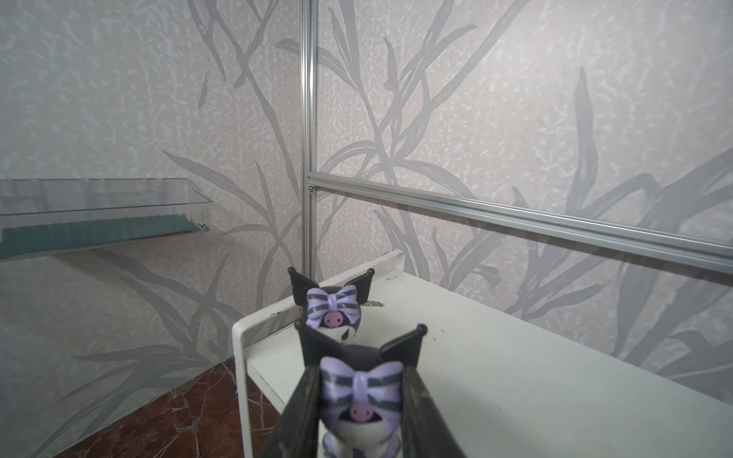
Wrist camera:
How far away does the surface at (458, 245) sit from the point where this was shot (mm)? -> 522
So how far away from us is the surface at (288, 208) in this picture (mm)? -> 736
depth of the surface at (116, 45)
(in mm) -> 416
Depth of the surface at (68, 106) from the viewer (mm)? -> 392
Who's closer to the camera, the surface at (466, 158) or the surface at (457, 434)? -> surface at (457, 434)
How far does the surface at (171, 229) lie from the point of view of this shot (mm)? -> 441
